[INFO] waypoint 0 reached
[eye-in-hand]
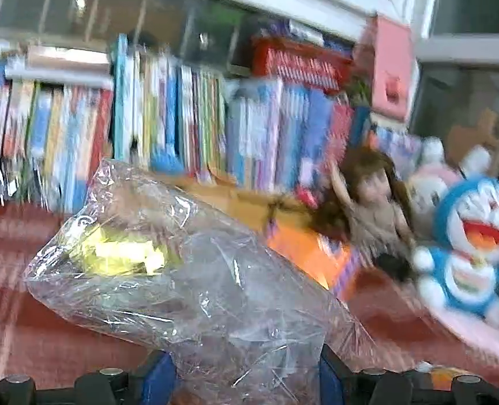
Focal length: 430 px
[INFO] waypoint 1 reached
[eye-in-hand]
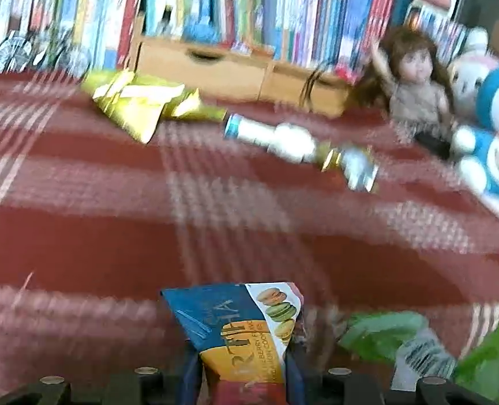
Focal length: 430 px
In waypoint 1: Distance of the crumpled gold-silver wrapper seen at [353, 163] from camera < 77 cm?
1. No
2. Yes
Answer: 2
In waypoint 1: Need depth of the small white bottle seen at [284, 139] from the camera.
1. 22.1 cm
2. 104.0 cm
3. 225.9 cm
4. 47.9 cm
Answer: 4
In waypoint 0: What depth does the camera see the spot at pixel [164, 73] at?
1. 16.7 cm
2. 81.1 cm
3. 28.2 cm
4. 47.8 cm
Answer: 2
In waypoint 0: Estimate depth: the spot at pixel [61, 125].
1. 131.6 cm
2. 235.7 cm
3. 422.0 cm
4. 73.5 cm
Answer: 4
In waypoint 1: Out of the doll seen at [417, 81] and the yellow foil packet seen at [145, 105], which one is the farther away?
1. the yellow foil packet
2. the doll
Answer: 2
